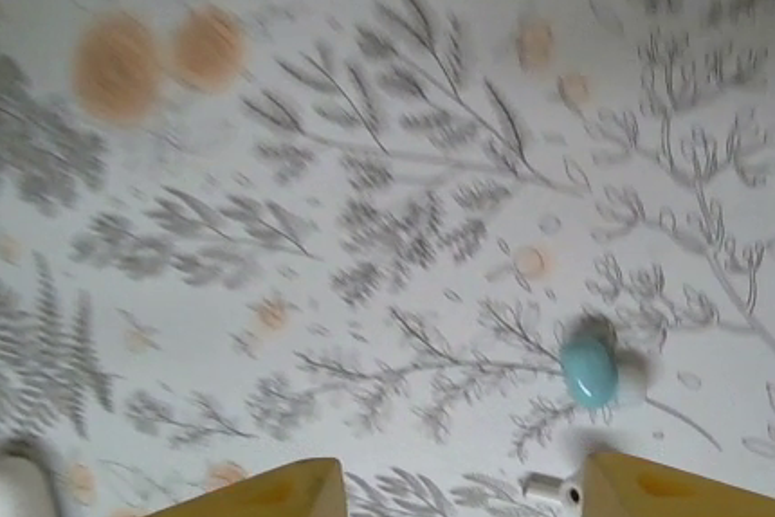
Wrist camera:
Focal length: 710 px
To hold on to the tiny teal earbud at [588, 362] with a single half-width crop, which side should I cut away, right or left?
left

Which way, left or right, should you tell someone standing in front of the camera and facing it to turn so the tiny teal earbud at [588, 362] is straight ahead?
left

